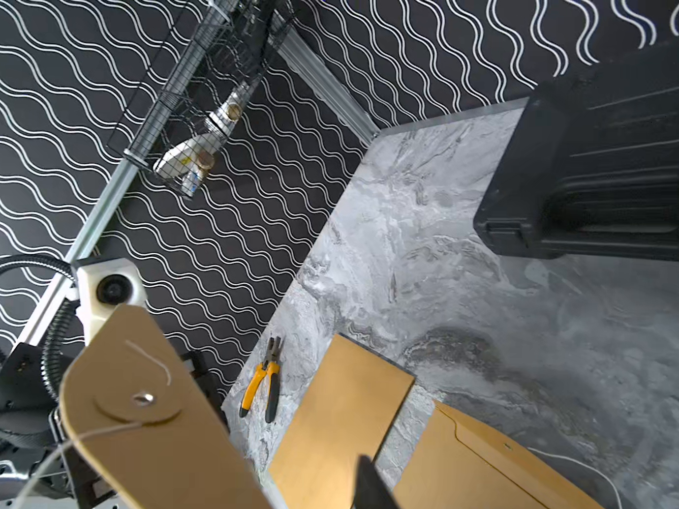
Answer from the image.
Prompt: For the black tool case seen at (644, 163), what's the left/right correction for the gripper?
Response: 27.6 cm right

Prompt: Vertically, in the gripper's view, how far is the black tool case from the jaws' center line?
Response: 5.4 cm up

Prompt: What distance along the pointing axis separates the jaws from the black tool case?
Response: About 22.0 cm

